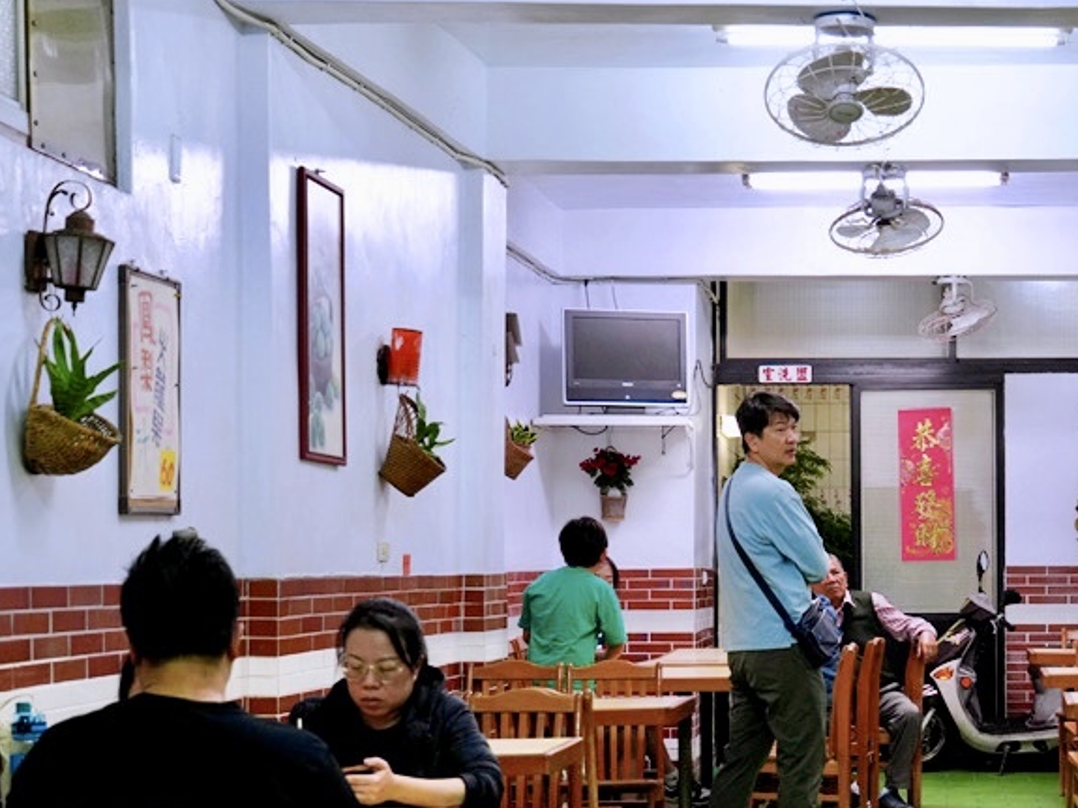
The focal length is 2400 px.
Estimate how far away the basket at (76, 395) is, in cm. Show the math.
Edges: (64, 319), (35, 475)
Real size ≈ 34.4 cm
Size in pixels = √((64 − 35)² + (475 − 319)²) = 159 px
Depth = focal length × real size / size in pixels = 2400 × 34.4 / 159 = 519.2 cm
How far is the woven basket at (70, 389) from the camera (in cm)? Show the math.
Edges: (62, 318), (33, 475)
Real size ≈ 34.6 cm
Size in pixels = √((62 − 33)² + (475 − 318)²) = 160 px
Depth = focal length × real size / size in pixels = 2400 × 34.6 / 160 = 519.0 cm
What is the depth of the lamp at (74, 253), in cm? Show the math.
Edges: (72, 180), (72, 311)
Real size ≈ 27.5 cm
Size in pixels = 311 − 180 = 131 px
Depth = focal length × real size / size in pixels = 2400 × 27.5 / 131 = 503.8 cm
